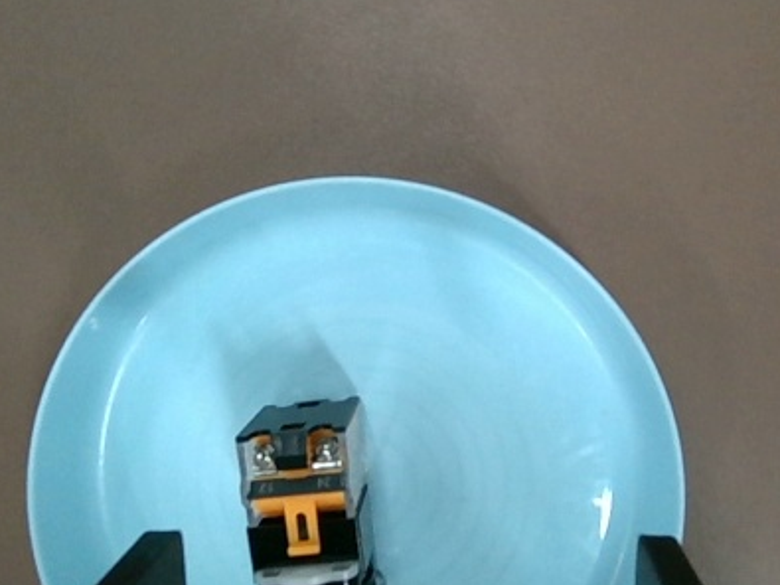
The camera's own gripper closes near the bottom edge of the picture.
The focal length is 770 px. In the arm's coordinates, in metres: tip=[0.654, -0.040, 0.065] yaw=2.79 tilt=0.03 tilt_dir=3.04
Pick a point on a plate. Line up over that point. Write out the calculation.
Plate: at (490, 376)
Going straight down, the gripper lands at: (417, 476)
Error right in the image ≈ 0.023 m
Error up in the image ≈ 0.031 m
Image right, in the arm's axes = (cos(yaw), sin(yaw)) = (cos(2.79), sin(2.79)) = (-0.939, 0.344)
Image up, in the arm's axes = (-sin(yaw), cos(yaw)) = (-0.344, -0.939)
Move = error right · image right + error up · image up = 0.023 · (-0.939, 0.344) + 0.031 · (-0.344, -0.939) = (-0.032, -0.021) m
Goal = tip + move = (0.654, -0.040) + (-0.032, -0.021) = (0.622, -0.061) m
Length of the move = √((-0.032)² + (-0.021)²) = 0.038 m
Lined up before moving (within 0.02 m)? 0.038 ≥ 0.02, so no
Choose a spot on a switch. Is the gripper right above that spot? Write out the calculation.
Switch: at (307, 499)
Going straight down, the gripper lands at: (417, 476)
Error right in the image ≈ -0.027 m
Error up in the image ≈ 0.005 m, ignoring height (the point only appears below the landing spot because of the viewpoint)
Image right, in the arm's axes = (cos(yaw), sin(yaw)) = (cos(2.79), sin(2.79)) = (-0.939, 0.344)
Image up, in the arm's axes = (-sin(yaw), cos(yaw)) = (-0.344, -0.939)
Move = error right · image right + error up · image up = -0.027 · (-0.939, 0.344) + 0.005 · (-0.344, -0.939) = (0.024, -0.014) m
Goal = tip + move = (0.654, -0.040) + (0.024, -0.014) = (0.678, -0.054) m
Length of the move = √(0.024² + (-0.014)²) = 0.028 m
Lined up (within 0.02 m)? 0.028 ≥ 0.02, so no
